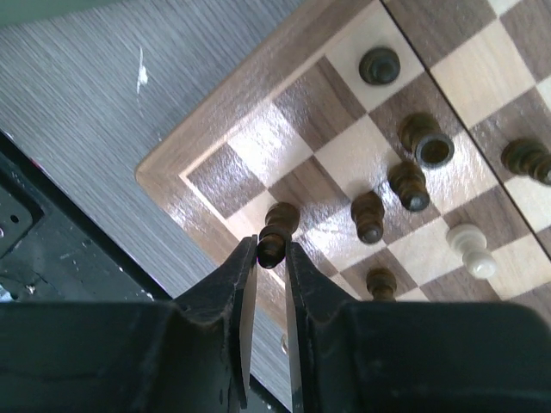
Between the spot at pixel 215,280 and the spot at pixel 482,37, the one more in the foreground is the spot at pixel 215,280.
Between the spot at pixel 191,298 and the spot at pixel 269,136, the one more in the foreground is the spot at pixel 191,298.
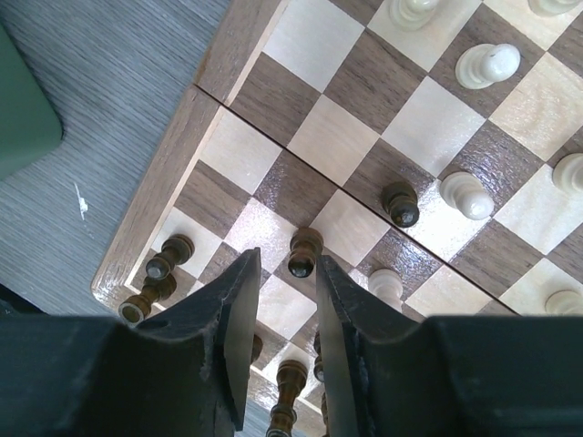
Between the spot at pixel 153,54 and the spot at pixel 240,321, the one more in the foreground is the spot at pixel 240,321.
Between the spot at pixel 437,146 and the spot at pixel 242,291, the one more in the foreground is the spot at pixel 242,291.
